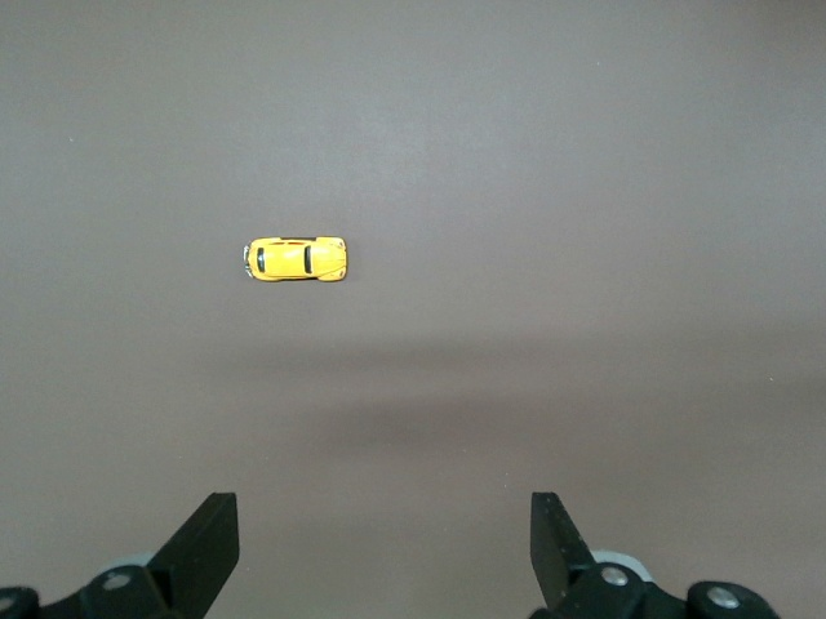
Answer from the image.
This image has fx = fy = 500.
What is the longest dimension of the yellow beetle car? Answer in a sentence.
Physically, the yellow beetle car is about 4.3 in in length.

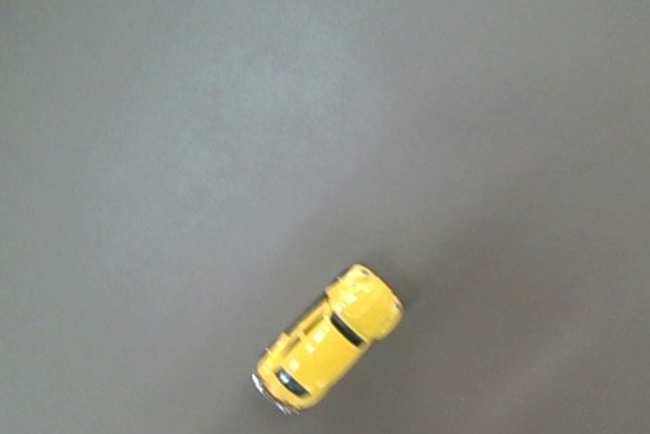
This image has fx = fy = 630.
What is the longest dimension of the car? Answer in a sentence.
Physically, the car is about 4.2 in in length.

